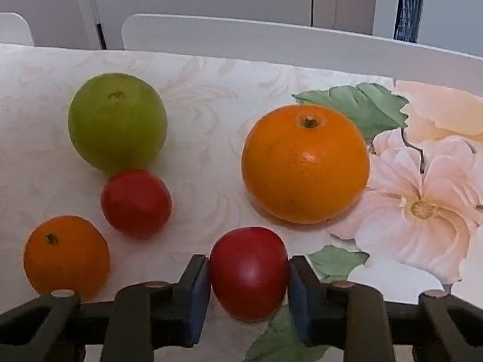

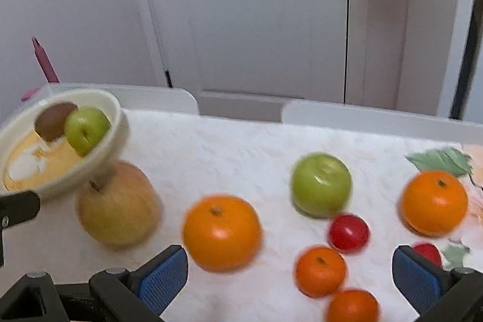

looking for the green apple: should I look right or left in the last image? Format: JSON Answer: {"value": "right"}
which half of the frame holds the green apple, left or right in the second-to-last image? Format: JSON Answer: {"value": "left"}
